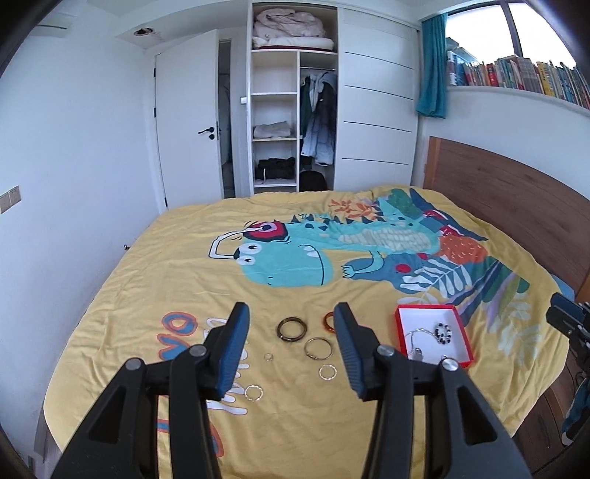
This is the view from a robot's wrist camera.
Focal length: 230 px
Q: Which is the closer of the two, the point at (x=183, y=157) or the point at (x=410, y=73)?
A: point at (x=410, y=73)
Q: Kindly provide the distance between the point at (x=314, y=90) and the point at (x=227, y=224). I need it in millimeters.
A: 1282
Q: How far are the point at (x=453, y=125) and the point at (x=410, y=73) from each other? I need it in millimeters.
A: 603
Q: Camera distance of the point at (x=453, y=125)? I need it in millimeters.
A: 1149
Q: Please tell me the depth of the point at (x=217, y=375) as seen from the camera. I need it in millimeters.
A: 73
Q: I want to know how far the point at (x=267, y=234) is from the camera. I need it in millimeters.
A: 985
